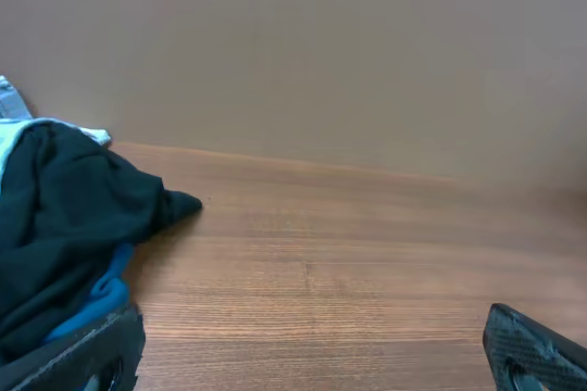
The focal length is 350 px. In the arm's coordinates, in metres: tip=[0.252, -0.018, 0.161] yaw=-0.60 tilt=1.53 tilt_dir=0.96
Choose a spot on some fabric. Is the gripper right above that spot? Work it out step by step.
Fabric: at (107, 298)
Where the gripper would land: below the image
Gap right in the image ~ -0.133 m
Gap up in the image ~ 0.129 m
Image right, in the arm's axes = (cos(yaw), sin(yaw)) = (cos(-0.60), sin(-0.60)) = (0.825, -0.565)
Image up, in the arm's axes = (-sin(yaw), cos(yaw)) = (0.565, 0.825)
Move = gap right * image right + gap up * image up = -0.133 * (0.825, -0.565) + 0.129 * (0.565, 0.825) = (-0.037, 0.182) m
New position = tip + move = (0.252, -0.018) + (-0.037, 0.182) = (0.215, 0.164) m
Length of the move = sqrt((-0.037)**2 + 0.182**2) = 0.186 m
Lined up (within 0.02 m)? 0.186 >= 0.02, so no
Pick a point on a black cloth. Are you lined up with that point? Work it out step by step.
Black cloth: at (78, 204)
Where the gripper would land: below the image
Gap right in the image ~ -0.184 m
Gap up in the image ~ 0.191 m
Image right, in the arm's axes = (cos(yaw), sin(yaw)) = (cos(-0.60), sin(-0.60)) = (0.825, -0.565)
Image up, in the arm's axes = (-sin(yaw), cos(yaw)) = (0.565, 0.825)
Move = gap right * image right + gap up * image up = -0.184 * (0.825, -0.565) + 0.191 * (0.565, 0.825) = (-0.044, 0.262) m
New position = tip + move = (0.252, -0.018) + (-0.044, 0.262) = (0.208, 0.244) m
Length of the move = sqrt((-0.044)**2 + 0.262**2) = 0.266 m
Lined up (within 0.02 m)? 0.266 >= 0.02, so no
